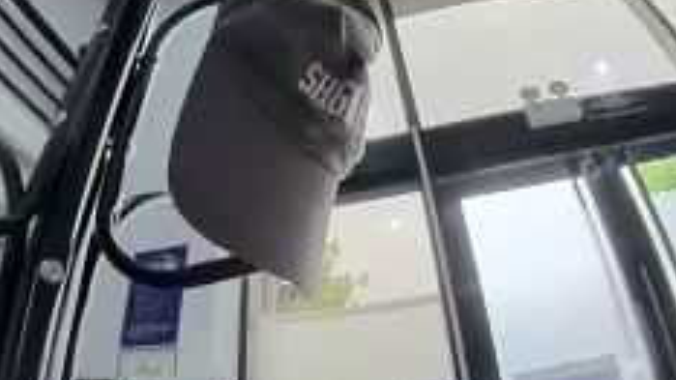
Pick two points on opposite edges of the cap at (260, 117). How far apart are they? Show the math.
Physical size: about 11.5 cm
Endpoints: (186, 91), (364, 153)
Apparent size = sqrt((364 - 186)^2 + (153 - 91)^2) = 188 px
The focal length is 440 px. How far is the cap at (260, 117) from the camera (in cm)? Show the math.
Distance from the camera = focal length * physical size / apparent size = 440 * 11.5 / 188 = 26.9 cm
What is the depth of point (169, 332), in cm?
166.7
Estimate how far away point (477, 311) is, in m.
1.700
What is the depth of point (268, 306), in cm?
197.8
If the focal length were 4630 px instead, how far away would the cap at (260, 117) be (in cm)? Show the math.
Distance from the camera = focal length * physical size / apparent size = 4630 * 11.5 / 188 = 283.2 cm
